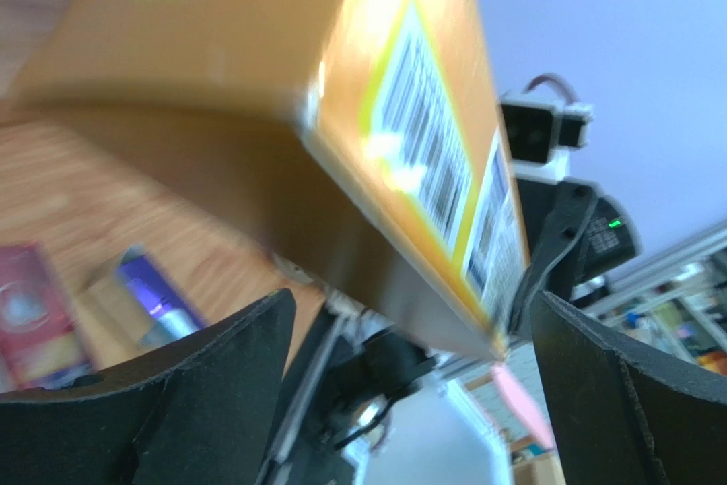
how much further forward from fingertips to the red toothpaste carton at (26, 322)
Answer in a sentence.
Along the tool axis, the red toothpaste carton at (26, 322) sits beyond the tool tip by 2.6 in.

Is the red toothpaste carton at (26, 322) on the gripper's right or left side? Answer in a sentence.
To center on the red toothpaste carton at (26, 322), the arm must translate left.

